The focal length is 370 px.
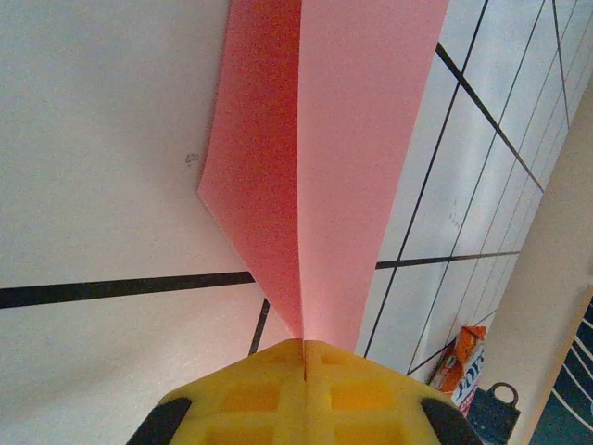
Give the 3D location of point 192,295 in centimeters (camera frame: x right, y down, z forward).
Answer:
(-2.7, 1.9, 9.7)

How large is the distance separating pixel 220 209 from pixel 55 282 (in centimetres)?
3.6

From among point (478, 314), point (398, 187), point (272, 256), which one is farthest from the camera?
point (478, 314)

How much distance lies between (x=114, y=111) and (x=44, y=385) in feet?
0.189

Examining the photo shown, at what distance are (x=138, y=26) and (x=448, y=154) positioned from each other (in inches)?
7.06

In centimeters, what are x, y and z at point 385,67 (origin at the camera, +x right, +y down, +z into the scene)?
(3.1, -5.3, 12.3)

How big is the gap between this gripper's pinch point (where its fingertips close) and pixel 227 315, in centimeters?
2.8

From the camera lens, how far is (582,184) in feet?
1.916

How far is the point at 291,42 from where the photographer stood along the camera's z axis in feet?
0.256

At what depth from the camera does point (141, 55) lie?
0.068 meters

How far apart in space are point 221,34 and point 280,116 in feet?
0.072

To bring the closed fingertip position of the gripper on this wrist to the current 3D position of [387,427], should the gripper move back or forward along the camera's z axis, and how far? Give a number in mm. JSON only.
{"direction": "back", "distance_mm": 36}

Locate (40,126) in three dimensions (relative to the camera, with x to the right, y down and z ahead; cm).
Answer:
(-4.2, -1.6, 6.0)

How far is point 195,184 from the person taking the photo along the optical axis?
8.7 centimetres

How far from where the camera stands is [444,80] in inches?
6.69

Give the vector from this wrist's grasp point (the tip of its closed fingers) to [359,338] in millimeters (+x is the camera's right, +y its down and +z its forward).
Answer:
(33, 26, 101)

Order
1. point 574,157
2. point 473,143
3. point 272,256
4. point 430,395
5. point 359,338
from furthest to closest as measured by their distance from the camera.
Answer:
point 574,157 → point 473,143 → point 359,338 → point 272,256 → point 430,395

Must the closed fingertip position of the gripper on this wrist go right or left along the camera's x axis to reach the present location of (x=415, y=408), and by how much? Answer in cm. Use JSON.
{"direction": "right", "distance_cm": 1.9}

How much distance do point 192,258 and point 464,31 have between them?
0.535 ft

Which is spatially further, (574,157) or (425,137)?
(574,157)

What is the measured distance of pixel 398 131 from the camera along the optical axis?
145 mm

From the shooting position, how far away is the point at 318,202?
118mm

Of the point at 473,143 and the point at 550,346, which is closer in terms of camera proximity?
the point at 473,143

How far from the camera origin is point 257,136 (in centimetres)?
7.9

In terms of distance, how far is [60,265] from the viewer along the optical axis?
0.070m

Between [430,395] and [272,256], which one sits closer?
[430,395]

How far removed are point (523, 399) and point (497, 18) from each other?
669 mm
